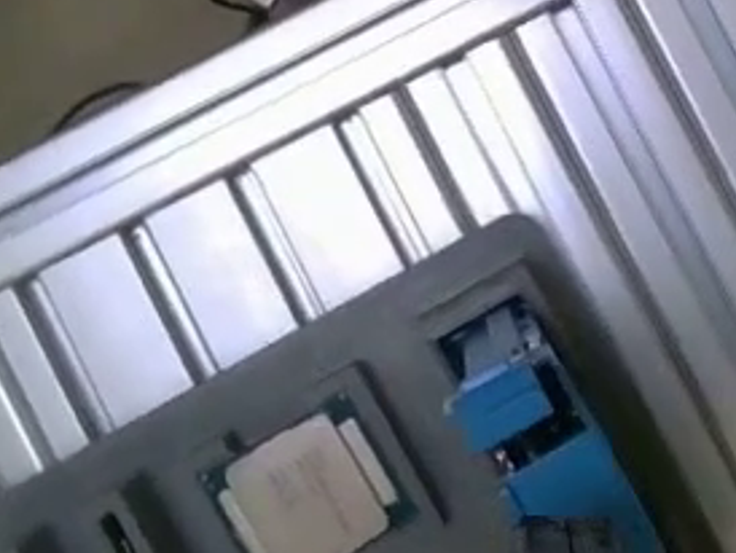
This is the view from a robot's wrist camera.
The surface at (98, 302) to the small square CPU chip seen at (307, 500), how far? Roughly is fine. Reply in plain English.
4 inches or so.
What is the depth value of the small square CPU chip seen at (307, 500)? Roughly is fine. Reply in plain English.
It's 13 inches away.
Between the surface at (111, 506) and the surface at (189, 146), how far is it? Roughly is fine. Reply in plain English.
About 4 inches, straight-line.
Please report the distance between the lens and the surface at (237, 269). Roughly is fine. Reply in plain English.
Looks like 14 inches.
